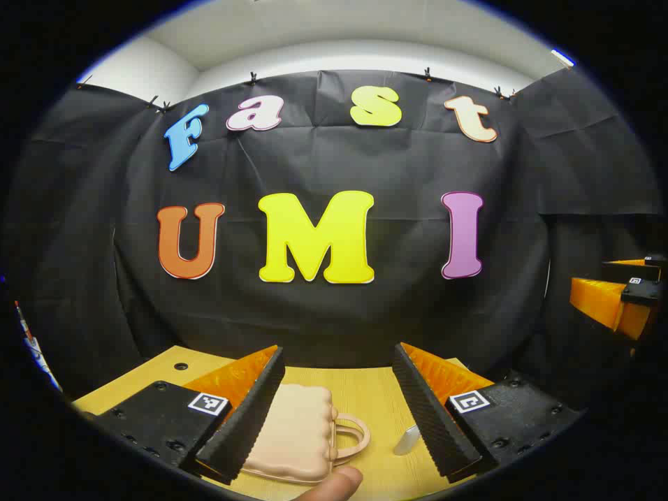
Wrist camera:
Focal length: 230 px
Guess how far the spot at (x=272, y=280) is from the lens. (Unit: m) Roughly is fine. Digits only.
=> 0.64
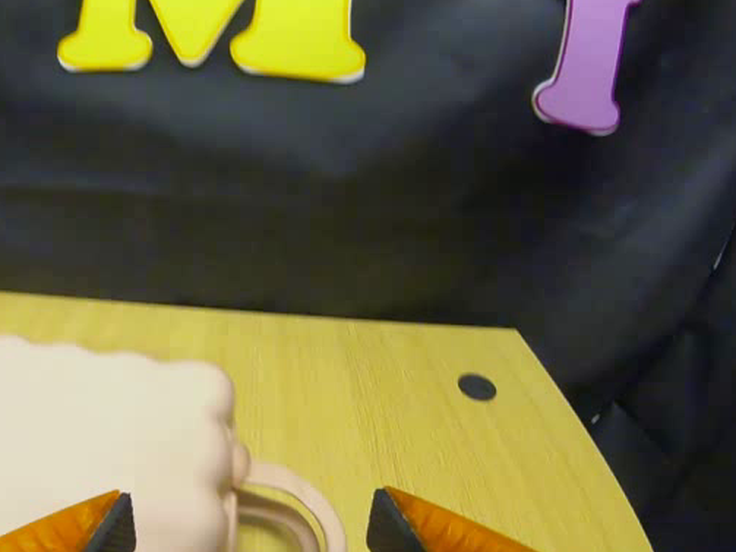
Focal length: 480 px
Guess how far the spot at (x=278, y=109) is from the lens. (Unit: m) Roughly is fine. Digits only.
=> 0.48
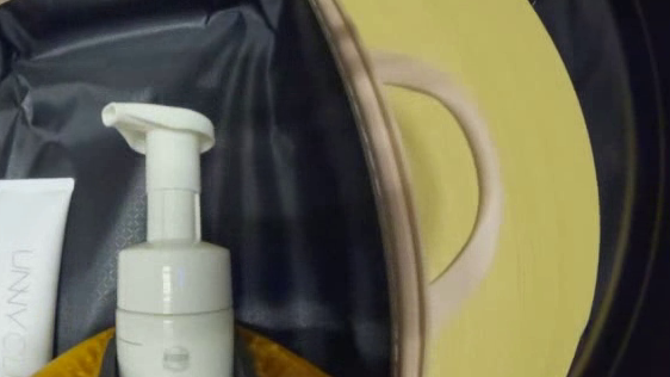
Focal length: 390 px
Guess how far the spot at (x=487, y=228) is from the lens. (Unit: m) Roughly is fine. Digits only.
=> 0.26
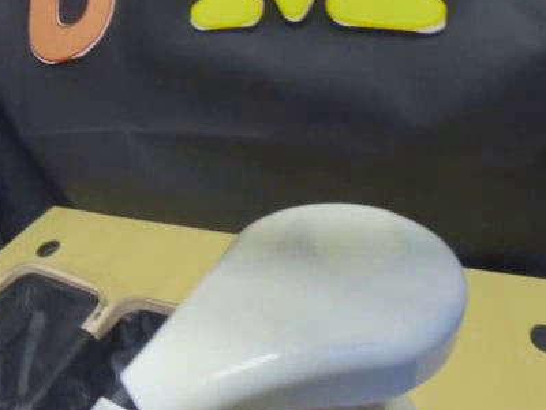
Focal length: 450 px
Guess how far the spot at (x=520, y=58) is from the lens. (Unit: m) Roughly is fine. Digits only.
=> 0.49
